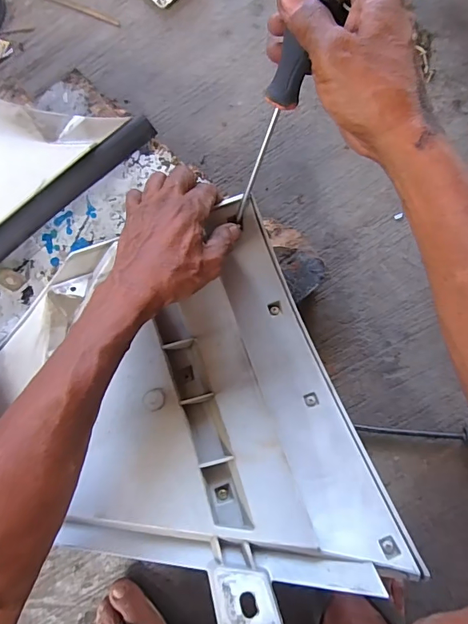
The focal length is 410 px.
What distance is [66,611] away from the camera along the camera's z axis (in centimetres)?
56.1

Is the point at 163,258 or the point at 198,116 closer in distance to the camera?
the point at 163,258

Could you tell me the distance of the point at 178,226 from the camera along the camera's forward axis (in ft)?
1.150

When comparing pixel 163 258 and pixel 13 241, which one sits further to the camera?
pixel 13 241

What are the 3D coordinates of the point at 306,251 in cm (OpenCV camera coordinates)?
(8.2, -6.8, 45.8)

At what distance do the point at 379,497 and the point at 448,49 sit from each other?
49.5 centimetres

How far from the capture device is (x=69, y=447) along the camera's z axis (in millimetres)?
306

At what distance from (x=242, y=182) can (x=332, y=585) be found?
16.91 inches

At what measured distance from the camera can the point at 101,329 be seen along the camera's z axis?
323 millimetres

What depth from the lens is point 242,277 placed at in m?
0.436

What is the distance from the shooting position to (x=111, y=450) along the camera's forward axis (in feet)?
1.348

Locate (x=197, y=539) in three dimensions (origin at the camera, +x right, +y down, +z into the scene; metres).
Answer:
(-0.031, 0.198, 0.372)

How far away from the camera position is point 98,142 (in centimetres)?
42.9

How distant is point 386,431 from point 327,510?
165mm

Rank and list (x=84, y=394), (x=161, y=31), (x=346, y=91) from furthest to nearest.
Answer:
1. (x=161, y=31)
2. (x=84, y=394)
3. (x=346, y=91)

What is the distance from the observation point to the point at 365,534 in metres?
0.354

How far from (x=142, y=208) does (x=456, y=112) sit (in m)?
0.388

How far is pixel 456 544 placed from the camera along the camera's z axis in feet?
1.572

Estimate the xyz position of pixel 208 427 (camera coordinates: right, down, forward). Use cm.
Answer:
(-2.5, 11.4, 41.9)

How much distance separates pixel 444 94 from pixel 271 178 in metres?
0.225

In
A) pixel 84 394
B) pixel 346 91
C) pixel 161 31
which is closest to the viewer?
pixel 346 91

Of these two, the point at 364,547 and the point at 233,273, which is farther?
the point at 233,273

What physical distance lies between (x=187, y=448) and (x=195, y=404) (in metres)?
0.046
